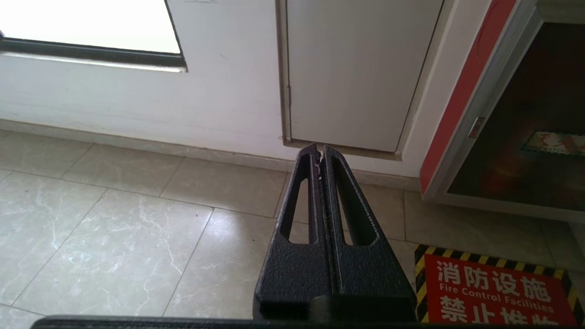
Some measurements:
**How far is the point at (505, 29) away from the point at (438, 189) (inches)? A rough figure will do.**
24 in

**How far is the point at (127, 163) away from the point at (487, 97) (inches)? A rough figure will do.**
65 in

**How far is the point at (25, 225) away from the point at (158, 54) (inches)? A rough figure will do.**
40 in

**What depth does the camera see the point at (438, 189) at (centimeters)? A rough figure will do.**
118 cm

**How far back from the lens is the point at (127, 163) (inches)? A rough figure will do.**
62 in

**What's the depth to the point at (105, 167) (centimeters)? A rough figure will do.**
157 cm

